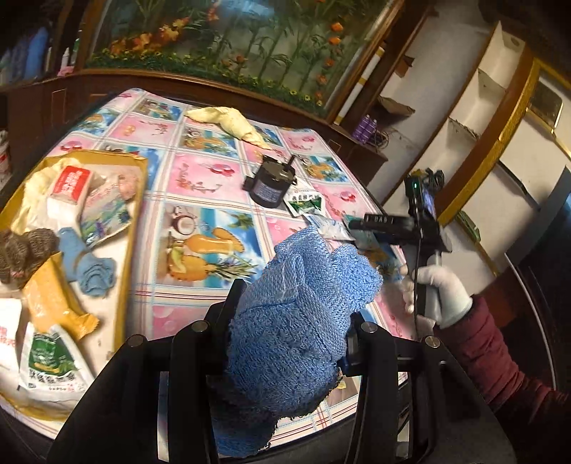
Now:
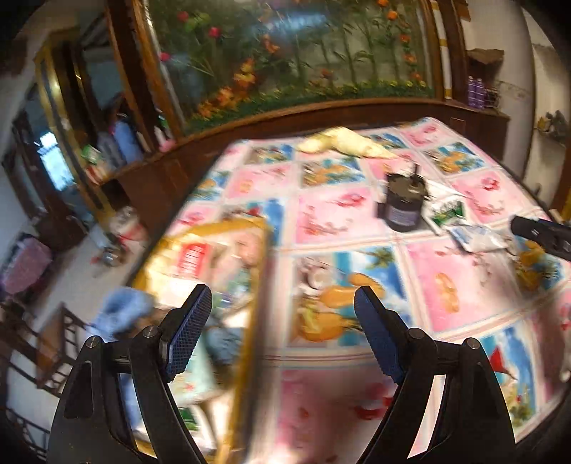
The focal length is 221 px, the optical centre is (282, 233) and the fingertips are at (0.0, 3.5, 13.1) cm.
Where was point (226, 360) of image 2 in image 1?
[97, 289]
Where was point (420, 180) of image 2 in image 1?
[290, 169]
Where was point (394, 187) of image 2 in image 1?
[267, 166]
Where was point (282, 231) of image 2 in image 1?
[156, 178]
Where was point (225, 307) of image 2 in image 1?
[97, 235]
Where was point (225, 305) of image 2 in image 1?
[98, 233]
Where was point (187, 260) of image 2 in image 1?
[67, 181]
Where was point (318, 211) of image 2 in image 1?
[191, 170]
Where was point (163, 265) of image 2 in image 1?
[42, 183]
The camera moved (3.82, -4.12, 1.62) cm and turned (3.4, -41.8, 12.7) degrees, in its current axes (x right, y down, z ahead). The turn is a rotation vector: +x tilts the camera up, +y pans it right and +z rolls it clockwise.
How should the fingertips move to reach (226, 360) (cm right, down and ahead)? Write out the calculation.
Same point in image 1: (97, 289)
Lens distortion: too large to triangulate
Depth by eye ~ 17.5 cm
Right of the camera ~ -5.2 cm
Down from the camera ~ 11.8 cm
Offset = (right, down, depth) - fingertips = (-5.2, 11.8, 17.5) - (0.0, 3.5, 13.1) = (-5.2, 8.3, 4.4) cm
Between the fingers? no
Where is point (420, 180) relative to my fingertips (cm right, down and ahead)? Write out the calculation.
Same point in image 1: (290, 169)
Lens distortion: too large to triangulate
Depth by eye ~ 25.3 cm
Right of the camera ~ 18.8 cm
Down from the camera ~ -7.2 cm
Offset = (right, down, depth) - fingertips = (18.8, -7.2, 25.3) - (0.0, 3.5, 13.1) = (18.8, -10.7, 12.2) cm
Between the fingers? no
